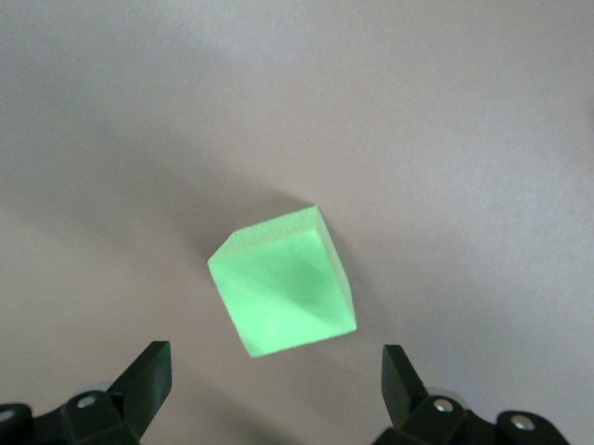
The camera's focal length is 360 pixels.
Between the spot at (10, 138) and the spot at (80, 378), the one lying at greater depth is the spot at (80, 378).
Looking at the spot at (37, 276) and the spot at (290, 311), the one further back is the spot at (37, 276).
distance from the spot at (52, 173) to the spot at (195, 246) is roughly 107 mm
